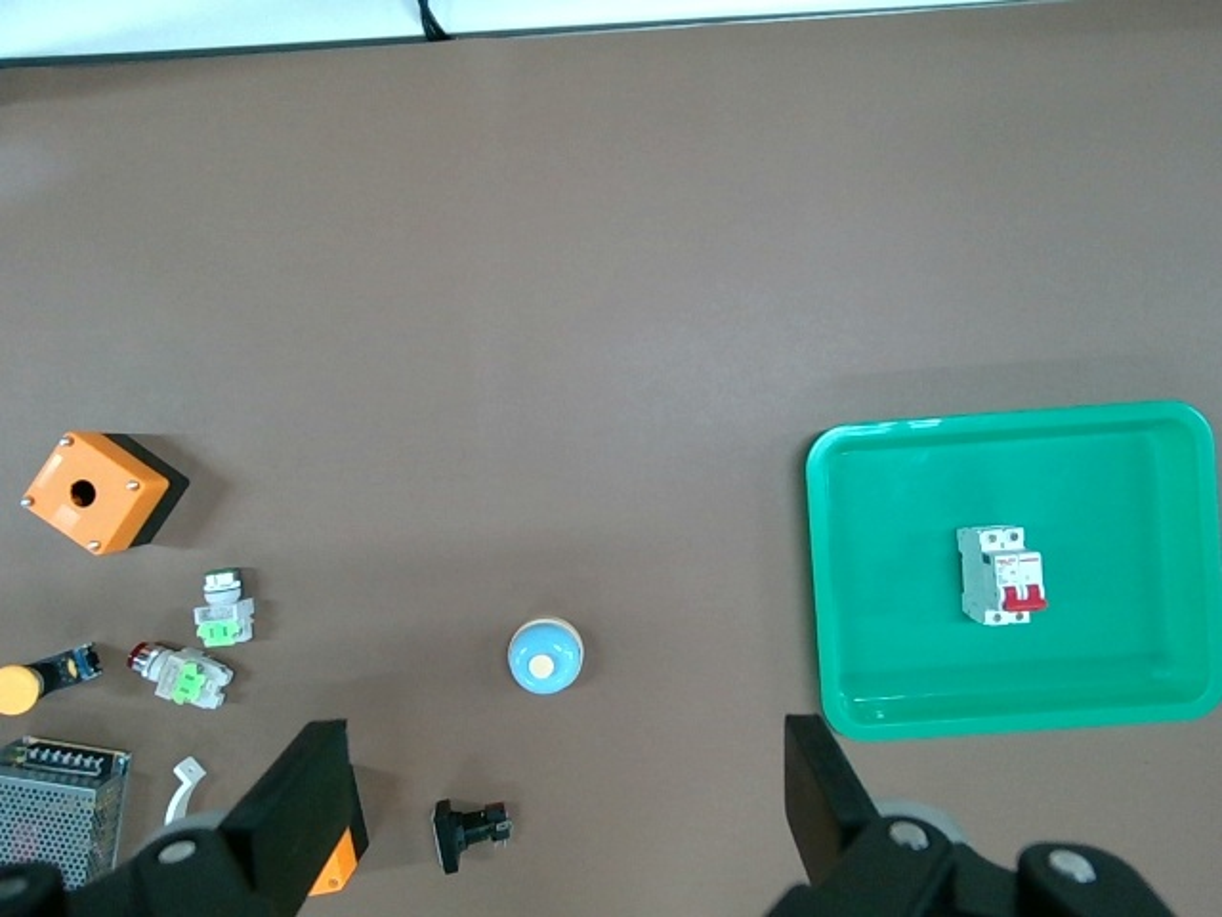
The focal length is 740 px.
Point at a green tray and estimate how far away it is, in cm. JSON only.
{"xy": [1110, 486], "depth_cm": 62.8}
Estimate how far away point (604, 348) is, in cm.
63.7
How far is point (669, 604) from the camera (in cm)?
64.1
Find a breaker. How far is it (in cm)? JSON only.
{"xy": [1003, 574], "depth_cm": 56.5}
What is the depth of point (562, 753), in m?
0.647
